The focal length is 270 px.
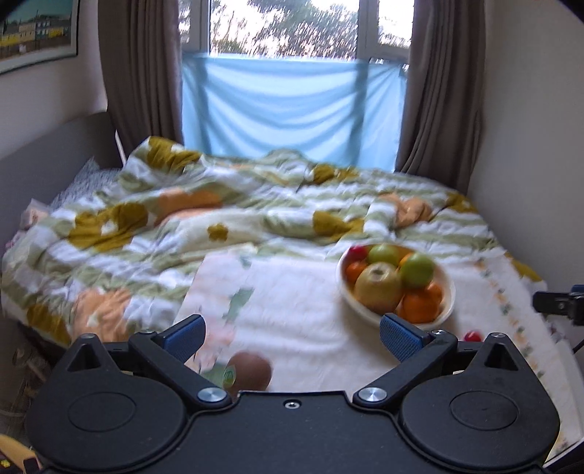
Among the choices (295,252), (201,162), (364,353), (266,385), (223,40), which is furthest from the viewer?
(223,40)

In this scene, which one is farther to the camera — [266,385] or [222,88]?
[222,88]

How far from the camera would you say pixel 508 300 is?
39.0 cm

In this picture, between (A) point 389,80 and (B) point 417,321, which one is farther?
(A) point 389,80

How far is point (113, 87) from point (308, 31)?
112.8 cm

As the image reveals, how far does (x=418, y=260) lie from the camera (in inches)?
13.63

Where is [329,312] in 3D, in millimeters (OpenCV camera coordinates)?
(52, 82, 379)

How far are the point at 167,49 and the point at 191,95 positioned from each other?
0.360 metres

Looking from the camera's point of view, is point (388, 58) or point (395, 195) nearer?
point (395, 195)

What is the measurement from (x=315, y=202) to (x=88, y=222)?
839mm

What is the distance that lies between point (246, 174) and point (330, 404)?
0.995m

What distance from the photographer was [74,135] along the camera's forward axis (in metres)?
0.922

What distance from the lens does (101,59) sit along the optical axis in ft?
3.078

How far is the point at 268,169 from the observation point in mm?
1118

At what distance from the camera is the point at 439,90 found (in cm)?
104.1

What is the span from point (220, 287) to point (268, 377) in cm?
17.8

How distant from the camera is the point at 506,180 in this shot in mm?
918

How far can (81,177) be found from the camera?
0.969 metres

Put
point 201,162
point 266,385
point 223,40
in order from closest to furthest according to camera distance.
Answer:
point 266,385
point 201,162
point 223,40

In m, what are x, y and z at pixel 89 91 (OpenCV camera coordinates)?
(-1.135, -0.917, 0.988)

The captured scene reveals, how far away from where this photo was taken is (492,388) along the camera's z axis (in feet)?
0.174

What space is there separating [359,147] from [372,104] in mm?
279

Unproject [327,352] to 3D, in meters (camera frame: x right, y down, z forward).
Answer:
(0.044, 0.123, 0.328)
